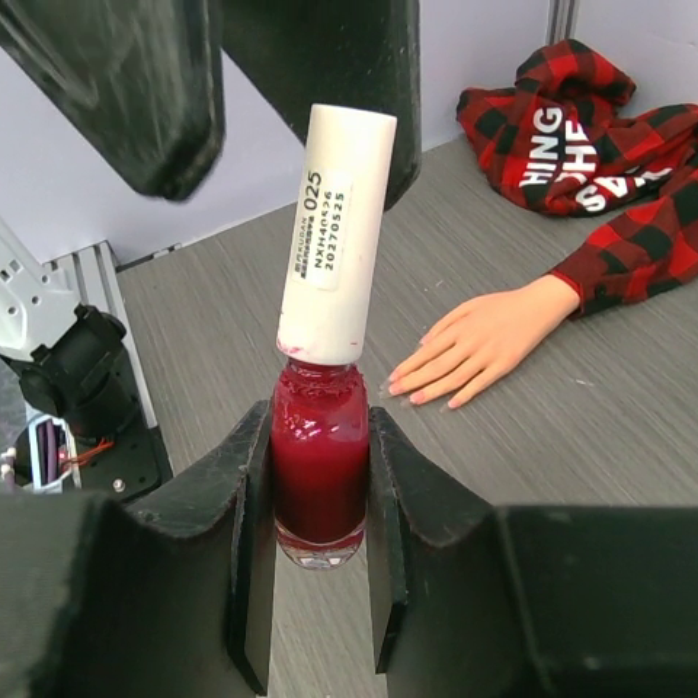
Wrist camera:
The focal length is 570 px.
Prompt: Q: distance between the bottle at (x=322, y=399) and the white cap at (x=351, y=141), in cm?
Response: 4.5 cm

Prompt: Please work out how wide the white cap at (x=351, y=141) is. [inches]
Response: 0.6 in

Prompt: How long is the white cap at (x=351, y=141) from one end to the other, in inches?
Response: 1.7 in

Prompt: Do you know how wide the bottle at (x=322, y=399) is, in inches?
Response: 0.6 in

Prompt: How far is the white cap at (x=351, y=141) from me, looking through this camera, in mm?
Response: 91 mm

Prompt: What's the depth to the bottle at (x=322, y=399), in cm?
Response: 10.6 cm

